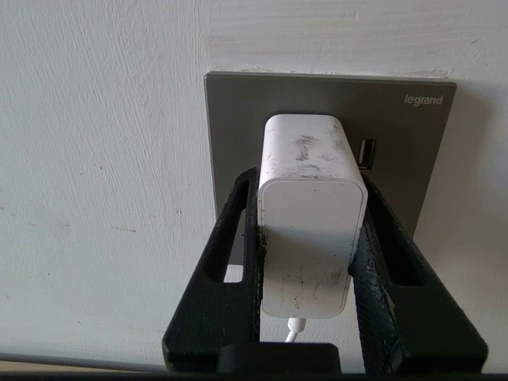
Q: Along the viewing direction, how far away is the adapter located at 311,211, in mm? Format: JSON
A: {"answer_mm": 96}
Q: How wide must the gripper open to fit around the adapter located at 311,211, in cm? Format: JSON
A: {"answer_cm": 2.9}
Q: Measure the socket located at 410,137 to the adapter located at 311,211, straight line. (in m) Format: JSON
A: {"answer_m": 0.061}
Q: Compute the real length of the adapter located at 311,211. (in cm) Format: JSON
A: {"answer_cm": 7.1}
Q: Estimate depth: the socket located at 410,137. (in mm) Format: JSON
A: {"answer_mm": 132}
